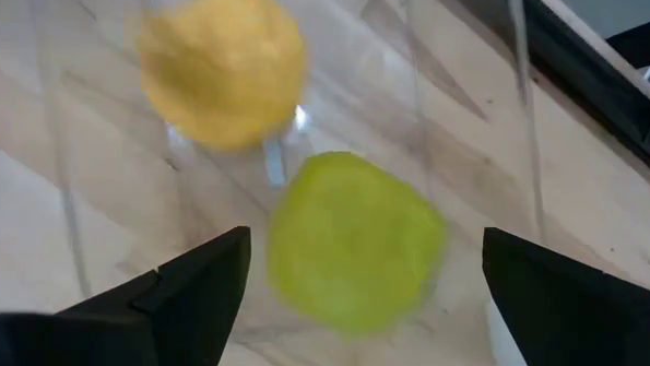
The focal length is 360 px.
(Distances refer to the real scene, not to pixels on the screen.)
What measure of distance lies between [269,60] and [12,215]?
0.17 meters

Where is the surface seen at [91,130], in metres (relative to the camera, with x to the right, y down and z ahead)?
(-0.129, -0.029, 0.196)

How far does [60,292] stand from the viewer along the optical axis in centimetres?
19.9

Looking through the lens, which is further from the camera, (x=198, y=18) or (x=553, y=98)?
(x=553, y=98)

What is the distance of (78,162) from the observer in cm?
19.6

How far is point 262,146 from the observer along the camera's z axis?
0.21 meters

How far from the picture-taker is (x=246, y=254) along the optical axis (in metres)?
0.10

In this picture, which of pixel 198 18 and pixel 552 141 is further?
pixel 552 141

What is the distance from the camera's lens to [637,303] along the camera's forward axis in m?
0.06

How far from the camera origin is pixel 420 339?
223 mm

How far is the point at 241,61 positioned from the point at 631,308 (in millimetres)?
145

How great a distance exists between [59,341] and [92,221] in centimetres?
18.4

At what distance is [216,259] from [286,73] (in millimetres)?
101

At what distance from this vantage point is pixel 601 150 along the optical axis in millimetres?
229

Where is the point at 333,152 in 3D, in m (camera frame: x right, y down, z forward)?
(0.005, -0.018, 0.211)

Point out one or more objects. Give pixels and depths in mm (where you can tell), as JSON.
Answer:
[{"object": "yellow fruit", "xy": [225, 63], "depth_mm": 149}, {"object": "yellow-green fruit", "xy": [355, 239]}]

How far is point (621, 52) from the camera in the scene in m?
0.26
